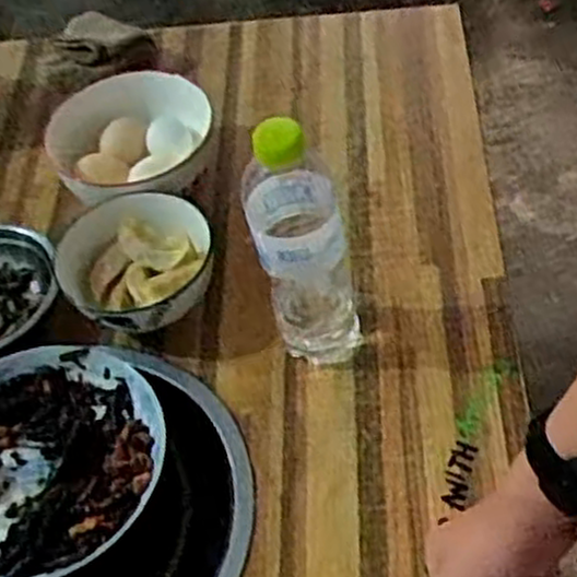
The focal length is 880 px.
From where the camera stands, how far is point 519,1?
213.3 centimetres

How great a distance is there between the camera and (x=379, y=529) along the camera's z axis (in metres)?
0.616

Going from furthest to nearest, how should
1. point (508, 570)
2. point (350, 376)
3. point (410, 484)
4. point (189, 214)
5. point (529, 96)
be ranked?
1. point (529, 96)
2. point (189, 214)
3. point (350, 376)
4. point (410, 484)
5. point (508, 570)

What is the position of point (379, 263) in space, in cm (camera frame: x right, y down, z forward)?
(8.1, -2.2, 77.1)

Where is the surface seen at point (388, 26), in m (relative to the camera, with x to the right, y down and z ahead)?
(0.110, -0.288, 0.971)

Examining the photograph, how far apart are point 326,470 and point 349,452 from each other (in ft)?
0.074

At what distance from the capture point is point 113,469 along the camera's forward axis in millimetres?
662

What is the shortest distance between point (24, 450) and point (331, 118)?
455 millimetres

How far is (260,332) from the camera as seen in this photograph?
0.757 meters

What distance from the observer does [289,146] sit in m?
0.576

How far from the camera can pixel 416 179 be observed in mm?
807

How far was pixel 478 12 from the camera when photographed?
82.88 inches

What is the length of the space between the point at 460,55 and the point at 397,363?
0.396 meters

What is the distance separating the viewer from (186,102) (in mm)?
857

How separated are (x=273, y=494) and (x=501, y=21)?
176.5 centimetres

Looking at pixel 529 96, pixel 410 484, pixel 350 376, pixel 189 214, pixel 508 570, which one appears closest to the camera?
pixel 508 570

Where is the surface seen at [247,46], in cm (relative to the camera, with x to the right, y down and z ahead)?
(-4.7, -28.0, 103.1)

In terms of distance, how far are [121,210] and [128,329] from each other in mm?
109

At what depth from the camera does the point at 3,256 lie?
829 millimetres

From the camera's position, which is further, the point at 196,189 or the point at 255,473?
the point at 196,189

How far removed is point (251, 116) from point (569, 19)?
1.514 m

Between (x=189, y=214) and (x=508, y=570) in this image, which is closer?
(x=508, y=570)
